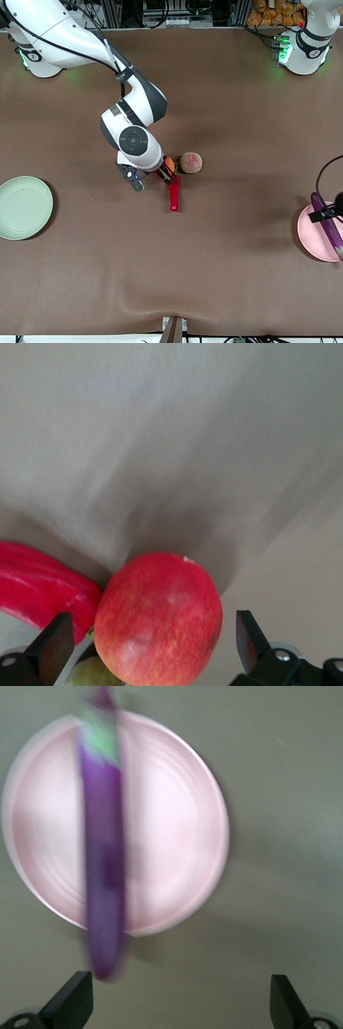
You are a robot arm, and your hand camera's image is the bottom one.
gripper translation to the plate near x=175, y=835 = left: 0.014 m / up: 0.090 m / forward: 0.135 m
